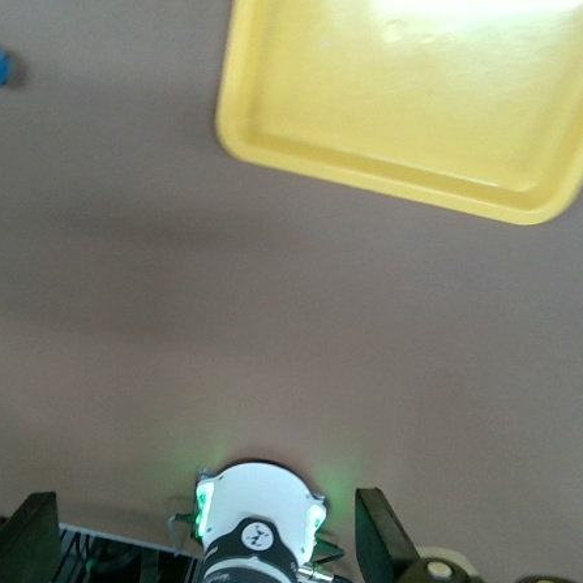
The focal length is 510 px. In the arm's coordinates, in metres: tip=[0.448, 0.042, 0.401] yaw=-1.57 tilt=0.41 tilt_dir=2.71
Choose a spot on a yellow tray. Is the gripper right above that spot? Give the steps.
Yellow tray: at (434, 91)
Going straight down, the gripper lands at: (296, 189)
Gap right in the picture ≈ 0.121 m
Gap up in the picture ≈ 0.093 m
Picture right, in the arm's axes = (cos(yaw), sin(yaw)) = (cos(-1.57), sin(-1.57)) = (0.001, -1.000)
Picture up, in the arm's axes = (-sin(yaw), cos(yaw)) = (1.000, 0.001)
Move = gap right · picture right + gap up · picture up = 0.121 · (0.001, -1.000) + 0.093 · (1.000, 0.001) = (0.093, -0.121) m
Goal = tip + move = (0.448, 0.042) + (0.093, -0.121) = (0.541, -0.079) m
Distance to move = √(0.093² + (-0.121)²) = 0.153 m
Lined up (within 0.02 m)? 0.153 ≥ 0.02, so no
